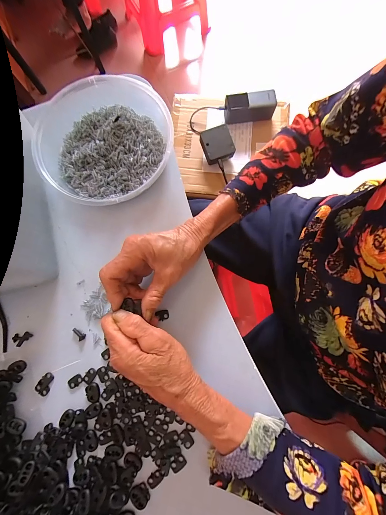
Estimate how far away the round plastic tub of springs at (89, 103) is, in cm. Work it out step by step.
Endpoints: (33, 140), (173, 140)
Actual size: about 20.4 cm
Apparent size = 173 - 33 = 140 px
Focal length: about 220 px
Depth = focal length * actual size / apparent size = 220 * 20.4 / 140 = 32.1 cm
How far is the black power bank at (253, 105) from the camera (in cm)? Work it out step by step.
Endpoints: (224, 110), (277, 104)
Actual size: about 14.5 cm
Apparent size = sqrt((277 - 224)^2 + (110 - 104)^2) = 53 px
Depth = focal length * actual size / apparent size = 220 * 14.5 / 53 = 60.2 cm
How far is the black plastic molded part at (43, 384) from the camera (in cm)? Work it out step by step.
Endpoints: (51, 373), (38, 394)
Actual size: about 3.1 cm
Apparent size = sqrt((51 - 38)^2 + (394 - 373)^2) = 25 px
Depth = focal length * actual size / apparent size = 220 * 3.1 / 25 = 27.3 cm
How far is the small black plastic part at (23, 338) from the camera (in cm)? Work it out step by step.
Endpoints: (16, 346), (32, 333)
Actual size: about 2.8 cm
Apparent size = sqrt((32 - 16)^2 + (346 - 333)^2) = 21 px
Depth = focal length * actual size / apparent size = 220 * 2.8 / 21 = 29.3 cm
